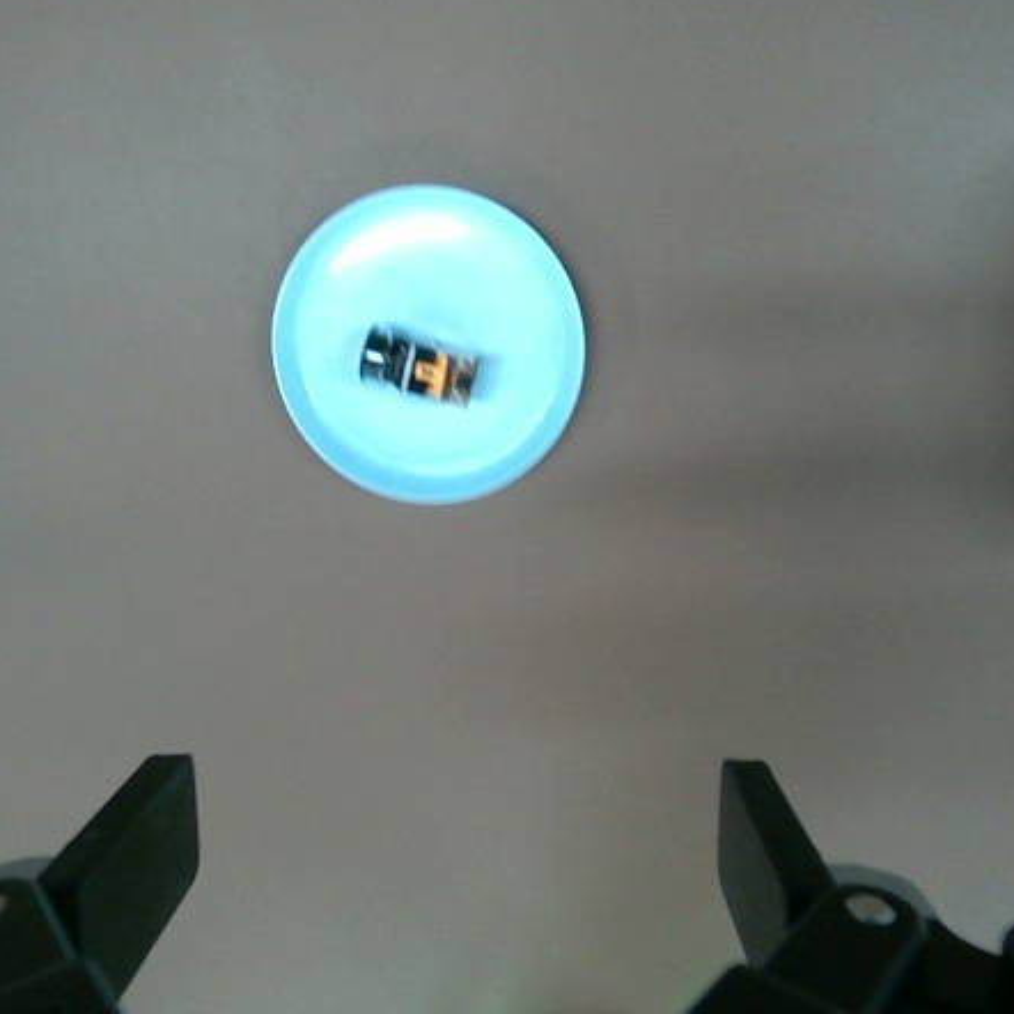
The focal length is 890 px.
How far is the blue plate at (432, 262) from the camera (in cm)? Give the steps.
Physical span: about 18.6 cm
Edges: (429, 186), (429, 501)
Span in pixels = 501 - 186 = 315 px
Distance from the camera = focal length * physical span / span in pixels = 890 * 18.6 / 315 = 52.6 cm
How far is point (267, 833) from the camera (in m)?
0.63
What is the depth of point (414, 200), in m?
0.51
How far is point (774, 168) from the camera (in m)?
0.51
